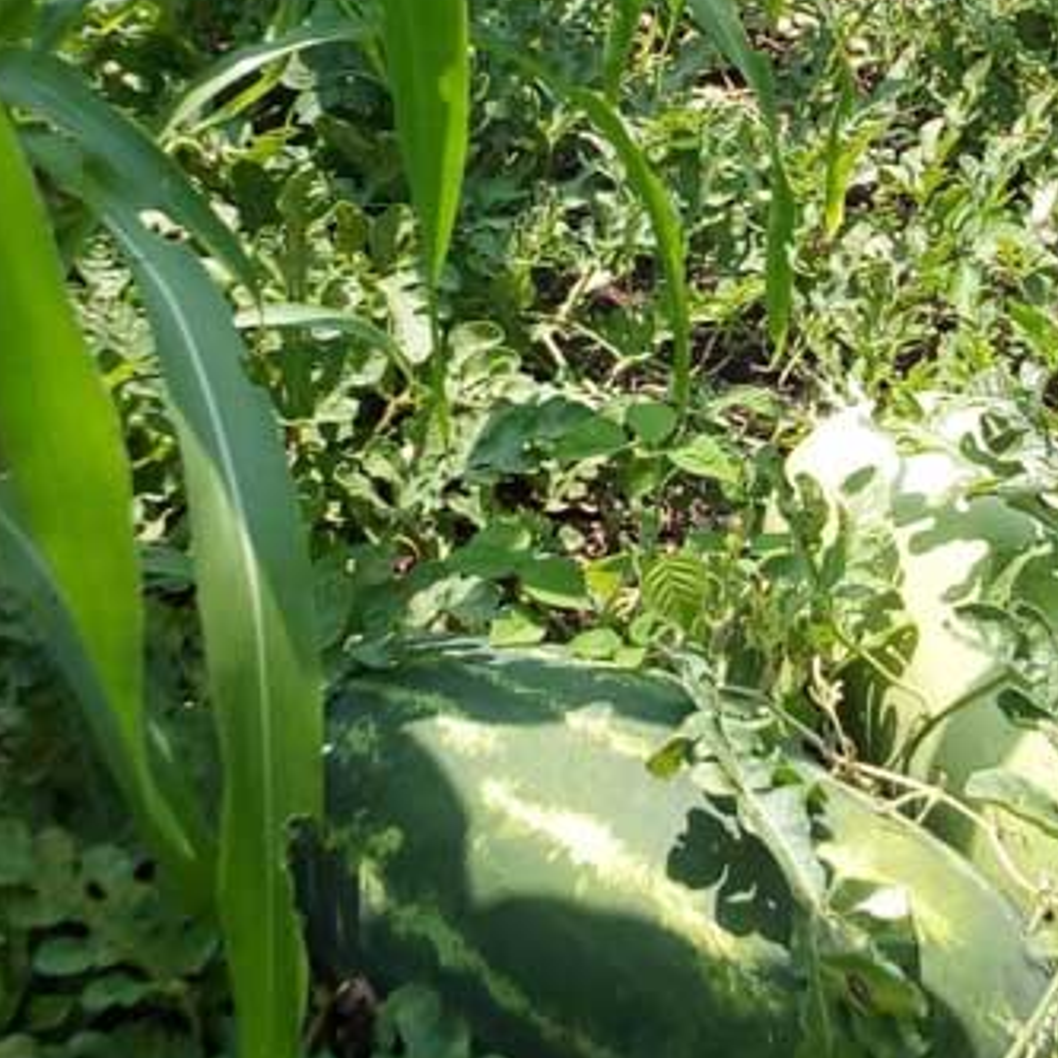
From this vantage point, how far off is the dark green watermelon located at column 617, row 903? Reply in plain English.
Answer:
Its depth is about 112.4 cm.
